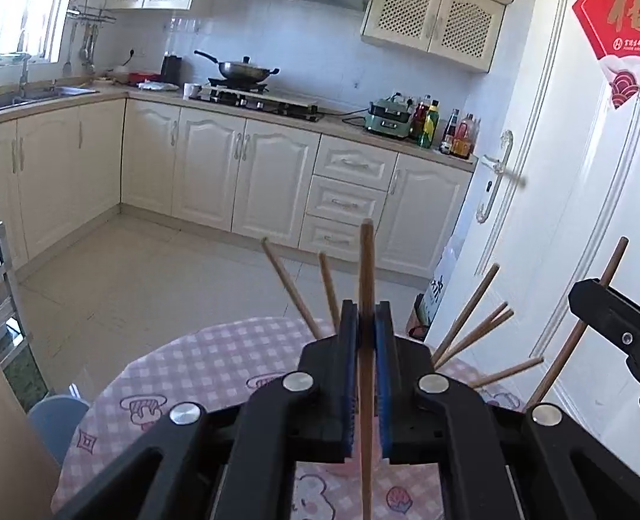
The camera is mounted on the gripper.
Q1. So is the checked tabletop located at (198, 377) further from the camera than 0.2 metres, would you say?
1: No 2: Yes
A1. 2

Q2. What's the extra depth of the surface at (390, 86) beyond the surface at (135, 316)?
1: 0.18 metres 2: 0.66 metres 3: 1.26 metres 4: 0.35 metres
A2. 2

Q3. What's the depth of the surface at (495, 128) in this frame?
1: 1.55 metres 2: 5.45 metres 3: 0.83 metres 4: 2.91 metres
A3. 1

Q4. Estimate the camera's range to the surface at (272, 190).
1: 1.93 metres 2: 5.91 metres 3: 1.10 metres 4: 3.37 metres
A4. 1

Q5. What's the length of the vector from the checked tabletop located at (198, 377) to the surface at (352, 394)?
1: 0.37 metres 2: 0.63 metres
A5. 1

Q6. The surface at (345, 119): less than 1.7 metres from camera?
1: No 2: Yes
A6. 1

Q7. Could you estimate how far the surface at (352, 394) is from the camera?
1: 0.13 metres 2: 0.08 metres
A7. 2

